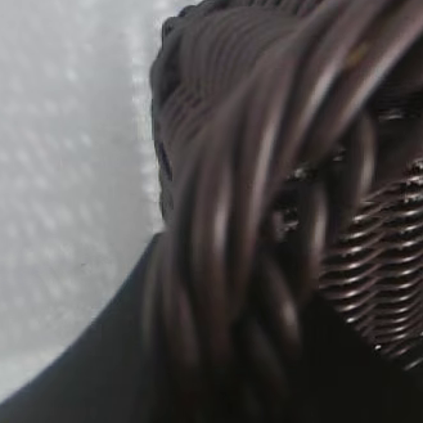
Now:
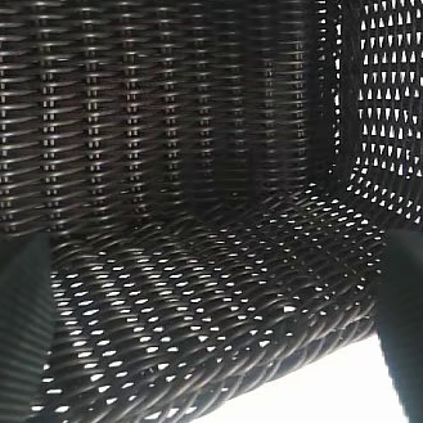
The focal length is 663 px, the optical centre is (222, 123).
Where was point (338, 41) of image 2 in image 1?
out of view
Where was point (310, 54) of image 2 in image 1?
out of view
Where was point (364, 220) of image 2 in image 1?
out of view
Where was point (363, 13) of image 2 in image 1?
out of view
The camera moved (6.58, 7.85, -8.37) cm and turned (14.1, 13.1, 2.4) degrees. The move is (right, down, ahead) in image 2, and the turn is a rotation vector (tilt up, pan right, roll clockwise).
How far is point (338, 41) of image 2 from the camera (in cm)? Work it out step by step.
In image 1: out of view, so can't triangulate
Depth by eye ≈ 36.7 cm
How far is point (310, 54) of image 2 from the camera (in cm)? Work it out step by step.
In image 1: out of view, so can't triangulate
Depth by eye ≈ 36.2 cm
